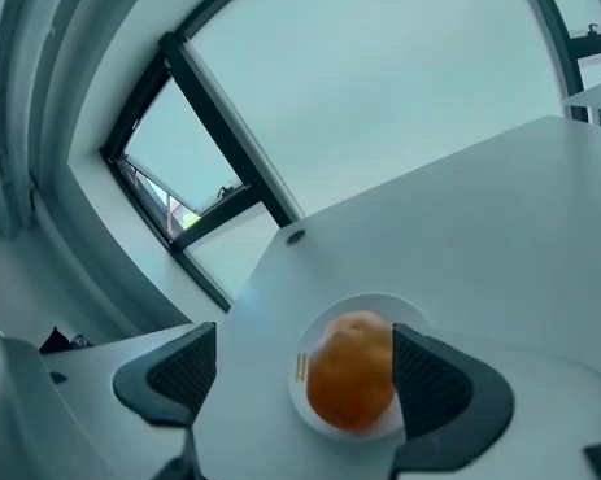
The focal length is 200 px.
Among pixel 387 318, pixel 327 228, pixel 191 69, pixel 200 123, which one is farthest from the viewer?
pixel 200 123

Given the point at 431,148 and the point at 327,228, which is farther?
the point at 431,148

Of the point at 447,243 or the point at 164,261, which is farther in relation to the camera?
the point at 164,261

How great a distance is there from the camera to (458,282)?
189mm

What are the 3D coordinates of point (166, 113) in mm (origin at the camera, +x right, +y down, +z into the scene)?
(-740, -687, 826)

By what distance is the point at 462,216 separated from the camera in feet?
0.840

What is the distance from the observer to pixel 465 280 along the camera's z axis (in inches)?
7.26

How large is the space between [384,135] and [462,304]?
777 mm

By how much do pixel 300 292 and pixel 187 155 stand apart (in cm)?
112.7

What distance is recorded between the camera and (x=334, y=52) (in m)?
0.574

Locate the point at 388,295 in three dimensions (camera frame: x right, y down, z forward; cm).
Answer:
(10.6, 6.8, 22.3)

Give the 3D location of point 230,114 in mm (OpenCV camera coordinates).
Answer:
(-320, -566, 760)

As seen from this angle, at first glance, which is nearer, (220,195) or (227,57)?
(227,57)

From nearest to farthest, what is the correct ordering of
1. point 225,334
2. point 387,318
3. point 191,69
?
point 387,318 < point 225,334 < point 191,69

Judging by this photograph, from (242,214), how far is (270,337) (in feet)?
2.784

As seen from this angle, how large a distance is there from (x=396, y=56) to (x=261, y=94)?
58.4cm

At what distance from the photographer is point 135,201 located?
43.12 inches

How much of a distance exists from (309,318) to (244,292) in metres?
0.219

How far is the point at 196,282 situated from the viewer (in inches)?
53.74

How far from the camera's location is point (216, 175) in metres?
1.118

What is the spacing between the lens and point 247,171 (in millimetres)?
853

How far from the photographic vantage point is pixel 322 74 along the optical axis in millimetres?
633

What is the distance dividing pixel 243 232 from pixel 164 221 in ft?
2.186
